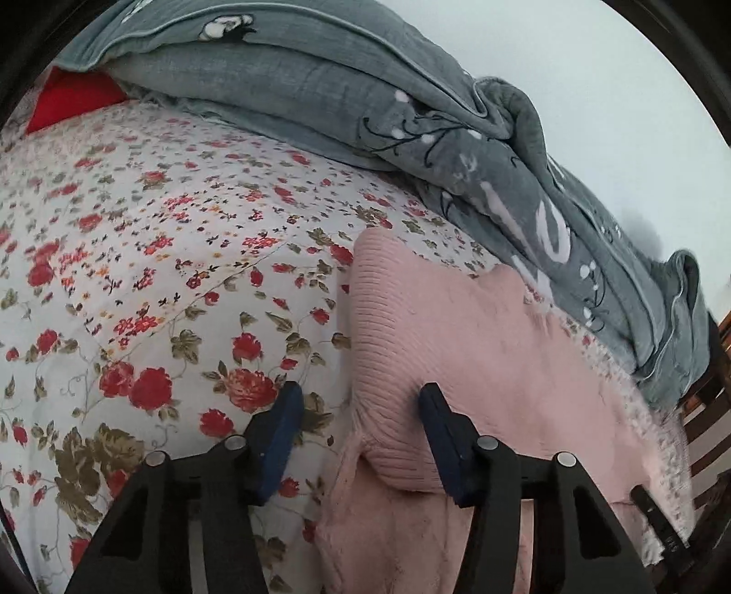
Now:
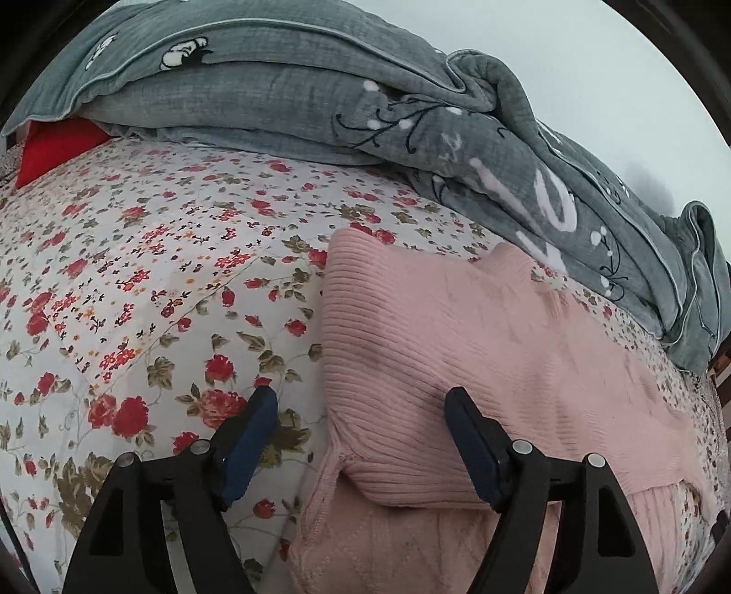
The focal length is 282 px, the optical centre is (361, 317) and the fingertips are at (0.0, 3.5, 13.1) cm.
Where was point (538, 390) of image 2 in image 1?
[521, 401]
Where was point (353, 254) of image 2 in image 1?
[382, 252]
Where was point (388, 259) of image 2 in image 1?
[407, 263]
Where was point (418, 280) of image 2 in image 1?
[431, 287]
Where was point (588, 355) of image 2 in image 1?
[566, 377]
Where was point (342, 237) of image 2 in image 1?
[372, 236]
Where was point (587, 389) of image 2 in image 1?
[565, 405]
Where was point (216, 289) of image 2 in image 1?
[244, 267]
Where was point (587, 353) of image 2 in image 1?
[566, 375]
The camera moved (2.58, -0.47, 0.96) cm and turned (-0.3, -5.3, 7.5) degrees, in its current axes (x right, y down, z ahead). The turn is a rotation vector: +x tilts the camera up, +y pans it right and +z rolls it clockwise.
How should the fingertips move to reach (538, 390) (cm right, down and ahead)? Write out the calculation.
Match in image 1: (521, 401)
Lens distortion: too large to triangulate
Depth by eye: about 14.2 cm
Right of the camera: about 10.8 cm
Down from the camera: about 4.4 cm
From the fingertips = (right, down, depth) - fingertips = (10.8, 4.4, 14.2) - (0.0, 3.5, 13.1) = (10.8, 0.9, 1.1) cm
Is that point where the fingertips would close? no
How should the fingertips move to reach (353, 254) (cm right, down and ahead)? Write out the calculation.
Match in image 1: (382, 252)
Lens distortion: small
Without the rotation = (382, 252) rotated by (0.3, 5.3, -7.5) degrees = (400, 246)
Parallax in x = 400 - 353 = 47 px
Pixels from centre = 400 - 361 = 39 px
Depth = (focal length * move right - pixels from centre * move ahead) / parallax = (282 * 2.58 - 39 * 0.96) / 47 = (727.56 - 37.44) / 47 = 690.12 / 47 = 14.7 cm
Right of the camera = (x - centre x) * depth / focal length = (353 - 361) * 14.7 / 282 = -0.4 cm
Down from the camera = (y - centre y) * depth / focal length = (254 - 317) * 14.7 / 282 = -3.3 cm
From the fingertips = (right, down, depth) - fingertips = (-0.4, -3.3, 14.7) - (0.0, 3.5, 13.1) = (-0.4, -6.8, 1.6) cm
Is that point where the fingertips would close? no
